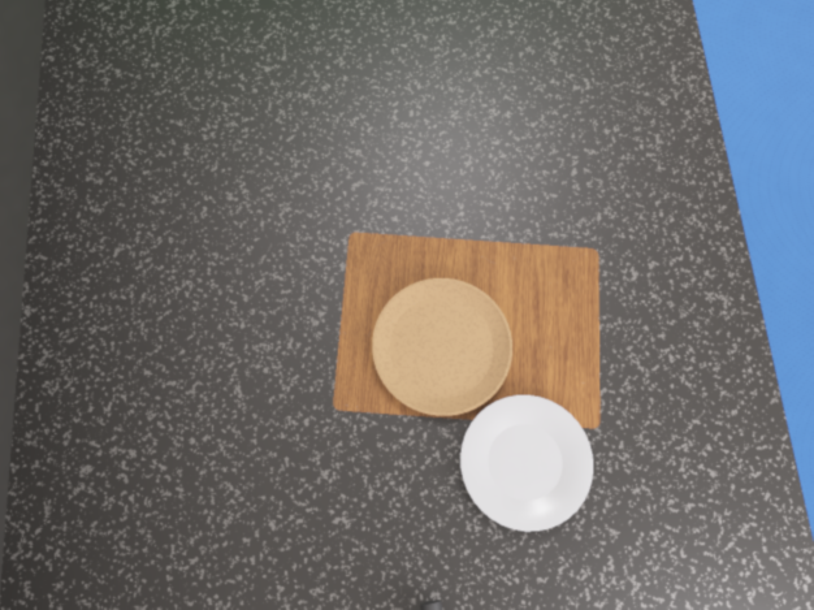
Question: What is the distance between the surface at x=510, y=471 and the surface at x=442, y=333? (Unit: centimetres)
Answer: 23.2cm

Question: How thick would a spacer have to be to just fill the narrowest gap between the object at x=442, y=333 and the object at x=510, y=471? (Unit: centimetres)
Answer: 0.8cm

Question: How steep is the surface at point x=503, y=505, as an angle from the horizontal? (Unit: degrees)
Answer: 20 degrees

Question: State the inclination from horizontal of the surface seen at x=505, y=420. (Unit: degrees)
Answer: 20 degrees

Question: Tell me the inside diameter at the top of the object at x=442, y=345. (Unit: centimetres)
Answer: 20.9cm

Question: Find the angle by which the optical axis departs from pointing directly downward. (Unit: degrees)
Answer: 15 degrees

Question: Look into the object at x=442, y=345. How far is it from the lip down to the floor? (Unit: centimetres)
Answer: 1.2cm

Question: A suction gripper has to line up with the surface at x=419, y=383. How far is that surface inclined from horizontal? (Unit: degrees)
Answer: 0 degrees

